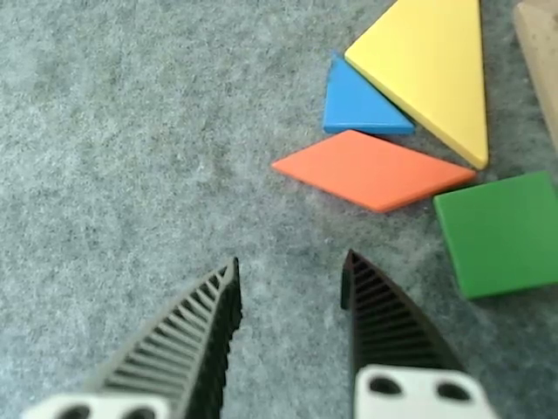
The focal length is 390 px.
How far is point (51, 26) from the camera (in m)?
0.215
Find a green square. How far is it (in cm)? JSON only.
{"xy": [501, 230], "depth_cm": 11.6}
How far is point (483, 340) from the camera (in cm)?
12.7
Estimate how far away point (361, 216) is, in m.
0.145
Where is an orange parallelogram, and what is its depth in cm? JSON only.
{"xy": [375, 170], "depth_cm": 13.5}
